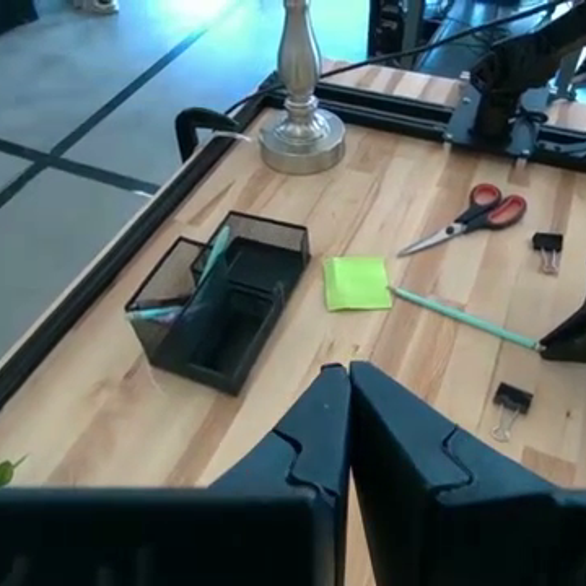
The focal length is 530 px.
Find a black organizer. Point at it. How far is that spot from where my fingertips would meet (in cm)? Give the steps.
Where the fingertips would meet: pixel (350, 389), depth ≈ 11.0 cm
Black organizer: pixel (205, 342), depth ≈ 55.6 cm
Forward = object depth - fingertip depth = 55.6 - 11.0 = 44.6 cm
Right of the fingertips ≈ -11.1 cm
Down from the fingertips ≈ 2.8 cm
Distance = √(forward² + right² + down²) = √(44.6² + (-11.1)² + 2.8²) = 46.0 cm
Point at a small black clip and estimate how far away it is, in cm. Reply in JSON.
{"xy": [546, 241], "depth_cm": 64.9}
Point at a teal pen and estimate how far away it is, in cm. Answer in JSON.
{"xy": [454, 314], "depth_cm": 58.7}
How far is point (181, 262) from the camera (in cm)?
54.9
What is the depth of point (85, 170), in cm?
216.4
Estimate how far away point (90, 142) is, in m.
2.29
